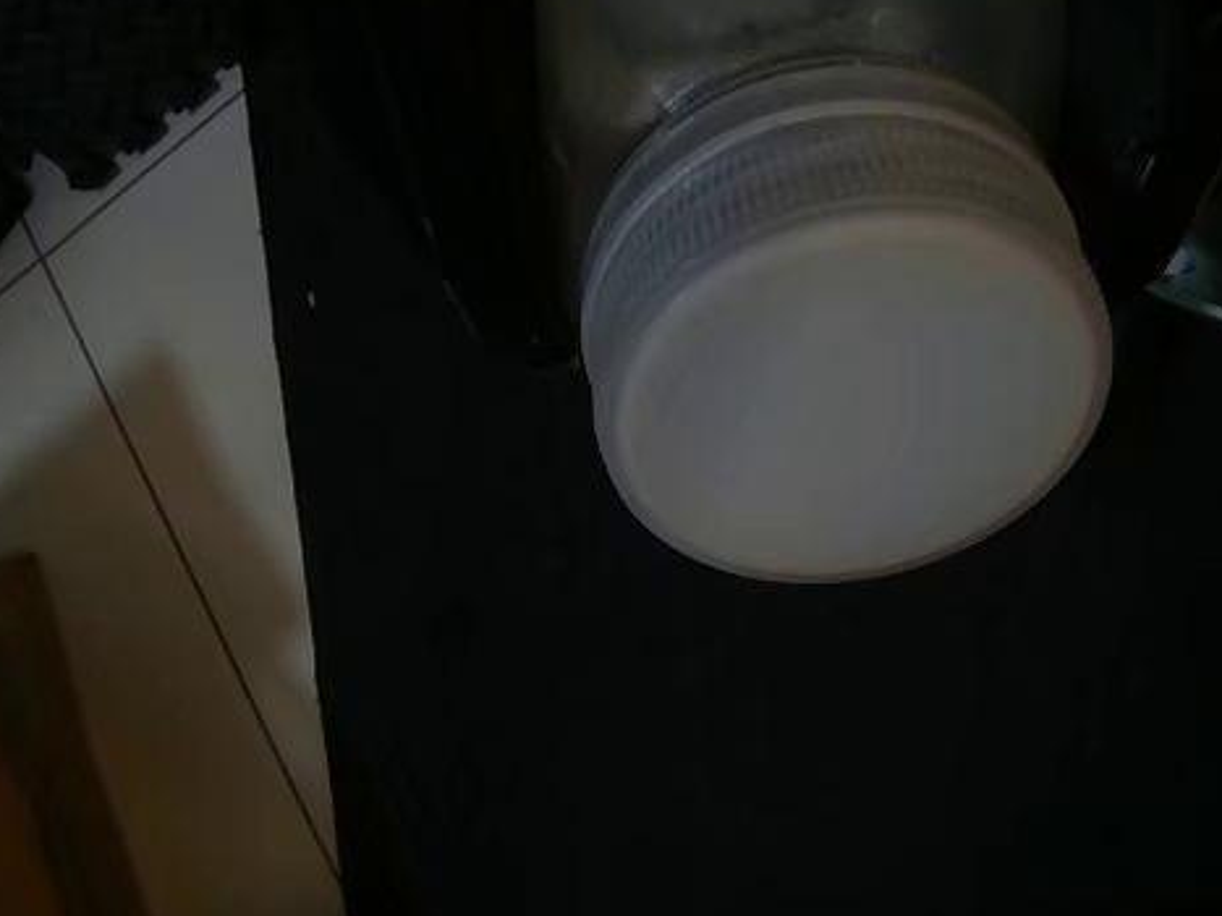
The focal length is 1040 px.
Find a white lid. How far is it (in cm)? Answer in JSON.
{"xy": [846, 338], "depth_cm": 6.5}
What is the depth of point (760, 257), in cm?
6.1
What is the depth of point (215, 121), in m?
0.81
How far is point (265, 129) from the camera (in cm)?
79.0
